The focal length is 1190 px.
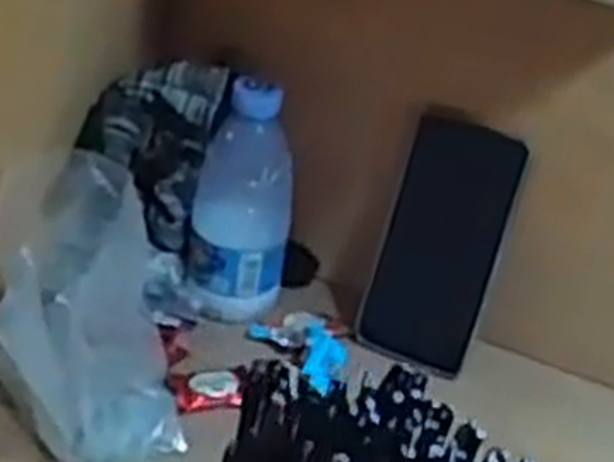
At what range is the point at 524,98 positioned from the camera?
737 millimetres

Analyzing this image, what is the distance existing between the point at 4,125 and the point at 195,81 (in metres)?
0.136

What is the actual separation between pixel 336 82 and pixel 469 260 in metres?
0.146

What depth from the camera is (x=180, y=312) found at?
777 mm

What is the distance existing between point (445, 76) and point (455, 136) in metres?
0.043

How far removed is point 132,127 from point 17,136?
88 millimetres

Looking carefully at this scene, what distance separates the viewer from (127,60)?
0.767 meters

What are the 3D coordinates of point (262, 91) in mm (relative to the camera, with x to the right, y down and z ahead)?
(-27, -85, 726)

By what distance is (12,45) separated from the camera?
618 mm

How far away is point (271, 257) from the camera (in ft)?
2.518

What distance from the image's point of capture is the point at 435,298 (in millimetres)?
759

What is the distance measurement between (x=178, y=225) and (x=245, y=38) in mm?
131

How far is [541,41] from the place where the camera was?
2.353ft

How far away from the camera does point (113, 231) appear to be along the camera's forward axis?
2.329 ft

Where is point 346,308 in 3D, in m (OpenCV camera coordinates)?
(0.027, 0.054, 0.834)

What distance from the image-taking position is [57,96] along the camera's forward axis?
2.270 feet

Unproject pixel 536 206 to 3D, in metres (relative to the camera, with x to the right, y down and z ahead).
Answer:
(0.144, -0.016, 0.759)

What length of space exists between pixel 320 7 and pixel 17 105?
212mm
